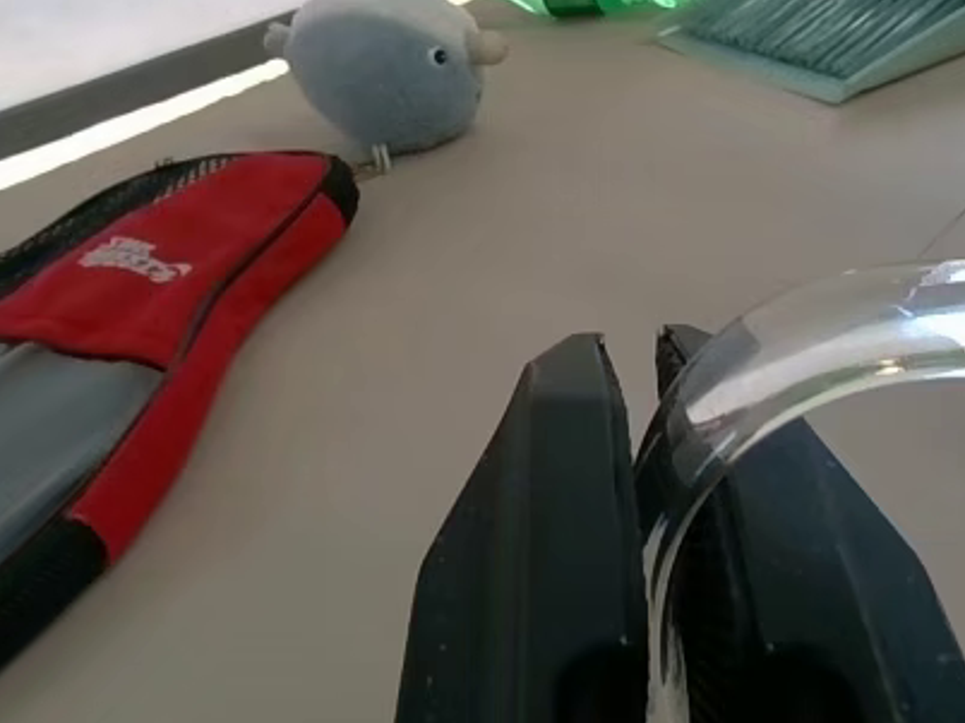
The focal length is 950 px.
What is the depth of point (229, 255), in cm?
30.2
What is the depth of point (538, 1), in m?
0.561
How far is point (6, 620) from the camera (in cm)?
18.7
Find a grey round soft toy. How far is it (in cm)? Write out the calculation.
Position in the image: (385, 58)
Opposite edges: (312, 0), (470, 121)
Apparent size = sqrt((470 - 312)^2 + (121 - 0)^2) = 199 px
Actual size ≈ 8.2 cm
Distance from the camera = focal length * actual size / apparent size = 950 * 8.2 / 199 = 39.1 cm
